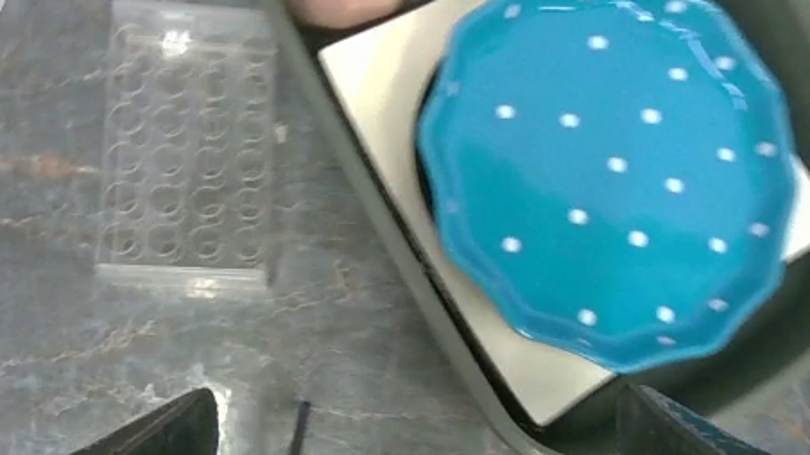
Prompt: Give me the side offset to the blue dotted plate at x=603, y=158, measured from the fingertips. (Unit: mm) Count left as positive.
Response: -90

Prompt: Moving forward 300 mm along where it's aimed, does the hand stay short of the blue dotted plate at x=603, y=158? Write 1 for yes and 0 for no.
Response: 0

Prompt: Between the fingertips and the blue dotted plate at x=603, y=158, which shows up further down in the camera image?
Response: the fingertips

